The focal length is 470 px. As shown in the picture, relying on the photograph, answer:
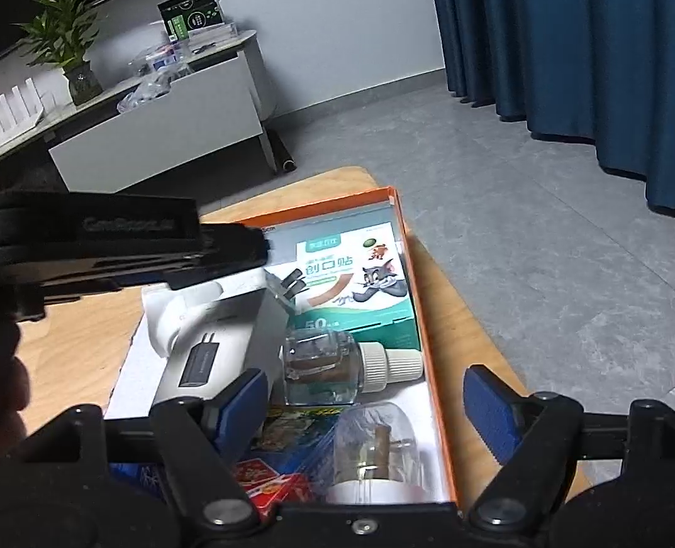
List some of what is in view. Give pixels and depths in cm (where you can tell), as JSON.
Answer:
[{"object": "small glass bottle", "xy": [328, 367]}, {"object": "teal plaster pack", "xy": [356, 288], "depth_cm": 27.0}, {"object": "orange box", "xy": [426, 345]}, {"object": "white charger carton", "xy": [221, 345]}]

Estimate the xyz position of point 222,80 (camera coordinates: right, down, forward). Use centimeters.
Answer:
(-30.3, -49.8, 111.5)

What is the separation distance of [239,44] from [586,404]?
118.3 centimetres

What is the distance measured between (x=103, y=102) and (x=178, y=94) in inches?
9.63

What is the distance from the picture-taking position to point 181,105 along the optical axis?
112.2cm

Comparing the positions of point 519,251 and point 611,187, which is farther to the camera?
point 611,187

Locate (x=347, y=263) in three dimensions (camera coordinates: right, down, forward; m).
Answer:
(0.006, -0.007, 0.291)

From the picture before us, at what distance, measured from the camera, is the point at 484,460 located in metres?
0.205

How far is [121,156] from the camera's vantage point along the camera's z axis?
1147 mm

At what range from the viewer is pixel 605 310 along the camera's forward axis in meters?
0.693

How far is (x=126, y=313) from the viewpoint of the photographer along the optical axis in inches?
14.64

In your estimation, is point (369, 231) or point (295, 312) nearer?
point (295, 312)

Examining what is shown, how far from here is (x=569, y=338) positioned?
67.7 cm

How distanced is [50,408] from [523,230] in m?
0.883

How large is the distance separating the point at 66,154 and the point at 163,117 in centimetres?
29.0

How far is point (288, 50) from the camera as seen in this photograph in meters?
1.512

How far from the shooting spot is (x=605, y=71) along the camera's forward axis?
0.863 meters
